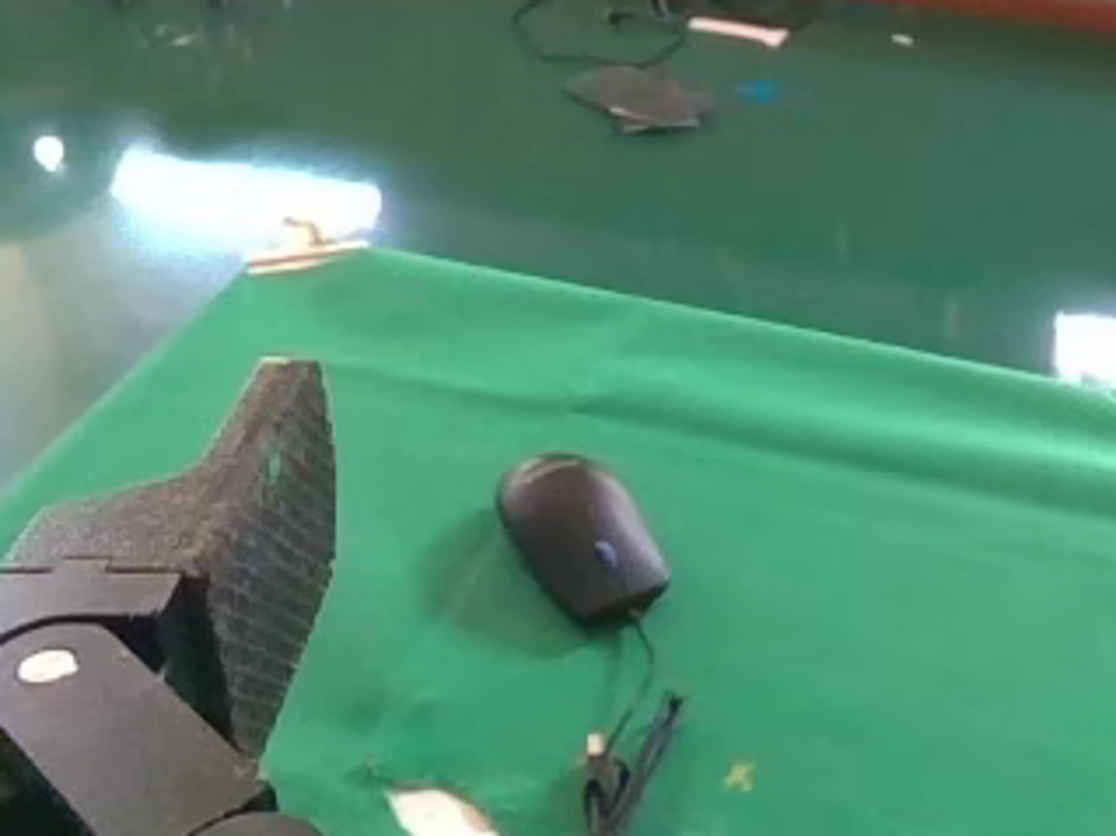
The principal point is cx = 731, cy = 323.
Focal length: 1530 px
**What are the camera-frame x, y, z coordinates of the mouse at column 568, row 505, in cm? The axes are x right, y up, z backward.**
(-7.9, -8.9, -74.0)

